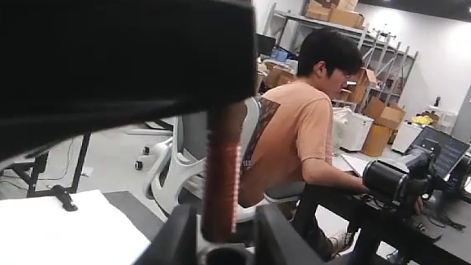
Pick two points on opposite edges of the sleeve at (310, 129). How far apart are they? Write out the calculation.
Physical span ≈ 11.6 cm
Edges: (297, 129), (331, 131)
Span in pixels = sqrt((331 - 297)^2 + (131 - 129)^2) = 34 px
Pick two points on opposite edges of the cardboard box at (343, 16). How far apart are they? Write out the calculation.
Physical span ≈ 51.4 cm
Edges: (330, 14), (363, 21)
Span in pixels = sqrt((363 - 330)^2 + (21 - 14)^2) = 34 px
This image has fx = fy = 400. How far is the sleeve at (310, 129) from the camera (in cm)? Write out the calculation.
Depth = focal length * physical span / span in pixels = 400 * 11.6 / 34 = 136.5 cm
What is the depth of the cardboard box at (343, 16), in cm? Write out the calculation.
Depth = focal length * physical span / span in pixels = 400 * 51.4 / 34 = 604.7 cm
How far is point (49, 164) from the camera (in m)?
2.470
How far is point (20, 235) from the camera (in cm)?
60.5
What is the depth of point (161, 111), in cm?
8.7
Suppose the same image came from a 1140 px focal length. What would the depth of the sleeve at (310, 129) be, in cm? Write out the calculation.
Depth = focal length * physical span / span in pixels = 1140 * 11.6 / 34 = 388.9 cm
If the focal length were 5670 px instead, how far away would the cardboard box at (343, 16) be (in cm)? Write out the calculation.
Depth = focal length * physical span / span in pixels = 5670 * 51.4 / 34 = 8571.7 cm
